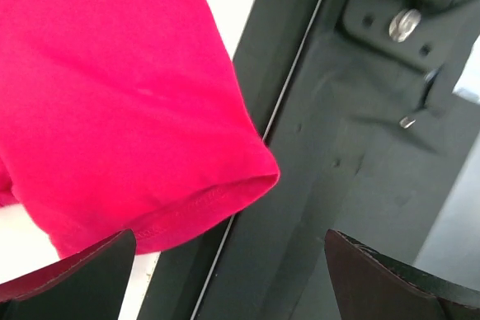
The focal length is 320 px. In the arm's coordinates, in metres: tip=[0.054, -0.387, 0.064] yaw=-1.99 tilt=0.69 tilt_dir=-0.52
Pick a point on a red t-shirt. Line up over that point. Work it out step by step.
Red t-shirt: at (108, 120)
Where the gripper would land: (222, 211)
Gap right in the picture ≈ -0.062 m
Gap up in the picture ≈ 0.054 m
Picture right, in the arm's axes = (cos(yaw), sin(yaw)) = (cos(-1.99), sin(-1.99)) = (-0.407, -0.913)
Picture up, in the arm's axes = (-sin(yaw), cos(yaw)) = (0.913, -0.407)
Move = gap right × picture right + gap up × picture up = -0.062 × (-0.407, -0.913) + 0.054 × (0.913, -0.407) = (0.075, 0.035) m
New position = tip + move = (0.054, -0.387) + (0.075, 0.035) = (0.129, -0.352) m
Length of the move = √(0.075² + 0.035²) = 0.083 m
Already lined up (within 0.02 m)? 0.083 ≥ 0.02, so no
